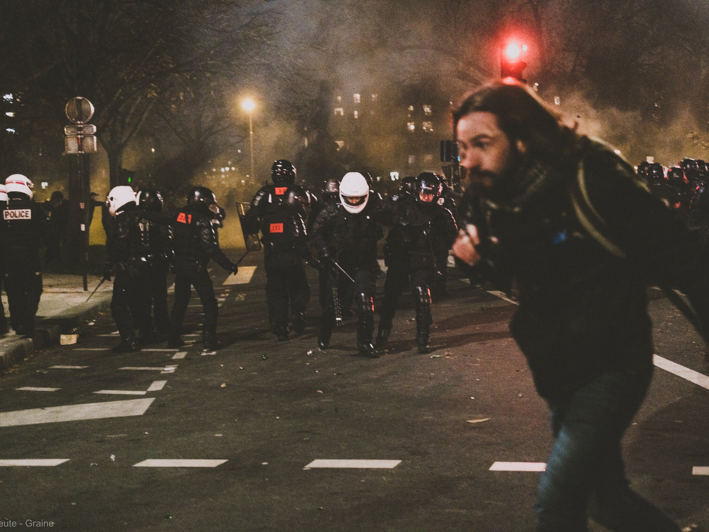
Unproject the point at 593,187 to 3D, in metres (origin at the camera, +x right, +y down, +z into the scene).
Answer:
(0.63, -0.21, 2.38)

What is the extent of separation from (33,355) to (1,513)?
560cm

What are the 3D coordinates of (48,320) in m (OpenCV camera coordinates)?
(-3.73, 0.67, 11.08)

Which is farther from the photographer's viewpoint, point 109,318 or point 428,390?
point 109,318

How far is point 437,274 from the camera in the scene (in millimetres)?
8754

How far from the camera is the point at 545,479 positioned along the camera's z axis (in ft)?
8.16

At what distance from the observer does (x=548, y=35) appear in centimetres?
3180

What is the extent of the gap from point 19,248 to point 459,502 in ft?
23.6

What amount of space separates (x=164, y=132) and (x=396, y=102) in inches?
673

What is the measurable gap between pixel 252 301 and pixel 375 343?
16.7 feet

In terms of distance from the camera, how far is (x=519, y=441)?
17.4ft

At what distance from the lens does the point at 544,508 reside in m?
2.46

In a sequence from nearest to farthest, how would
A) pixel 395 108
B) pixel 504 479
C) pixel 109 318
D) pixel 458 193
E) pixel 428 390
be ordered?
pixel 504 479 < pixel 428 390 < pixel 109 318 < pixel 458 193 < pixel 395 108

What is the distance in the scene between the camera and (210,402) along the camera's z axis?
682 centimetres

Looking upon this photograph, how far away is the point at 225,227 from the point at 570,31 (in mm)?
17255

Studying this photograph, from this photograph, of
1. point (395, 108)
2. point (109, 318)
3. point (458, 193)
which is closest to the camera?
point (109, 318)

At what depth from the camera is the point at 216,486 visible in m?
4.57

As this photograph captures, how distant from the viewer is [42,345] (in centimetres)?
1013

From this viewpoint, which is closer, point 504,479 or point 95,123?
point 504,479

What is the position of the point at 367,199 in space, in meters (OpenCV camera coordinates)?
(0.13, -0.67, 9.17)

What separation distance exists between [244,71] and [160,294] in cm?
1666

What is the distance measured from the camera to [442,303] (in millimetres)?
12631

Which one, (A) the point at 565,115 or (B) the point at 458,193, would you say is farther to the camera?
(B) the point at 458,193
